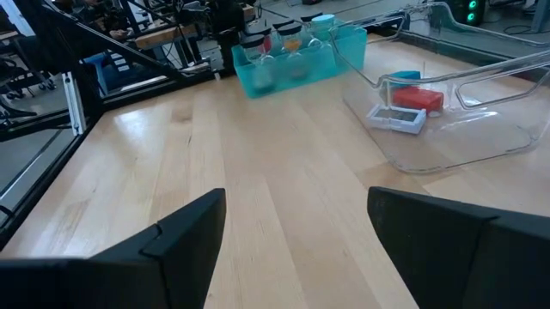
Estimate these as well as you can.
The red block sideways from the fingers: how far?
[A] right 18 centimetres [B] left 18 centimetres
[A] right 18 centimetres
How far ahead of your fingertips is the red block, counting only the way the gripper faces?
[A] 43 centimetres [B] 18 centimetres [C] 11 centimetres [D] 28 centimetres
[D] 28 centimetres
